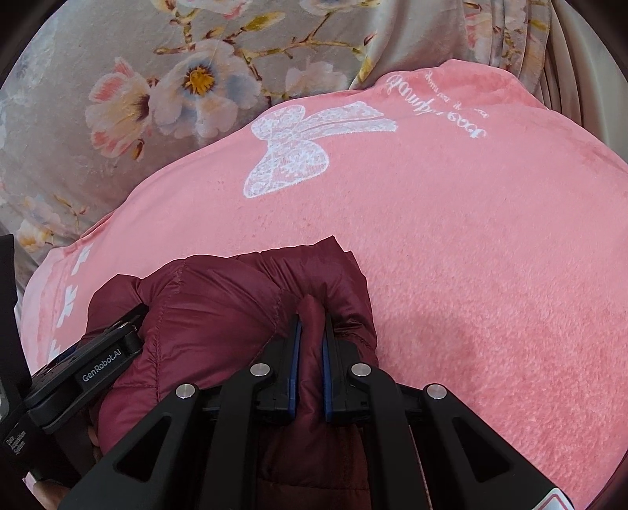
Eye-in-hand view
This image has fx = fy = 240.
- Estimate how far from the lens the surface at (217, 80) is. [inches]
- Somewhere near 12.8in.
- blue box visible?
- No.
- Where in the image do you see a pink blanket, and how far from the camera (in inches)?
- (471, 235), 5.4in
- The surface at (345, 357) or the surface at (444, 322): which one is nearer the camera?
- Should be the surface at (345, 357).
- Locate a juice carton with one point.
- I can't answer that: there isn't a juice carton in the photo.
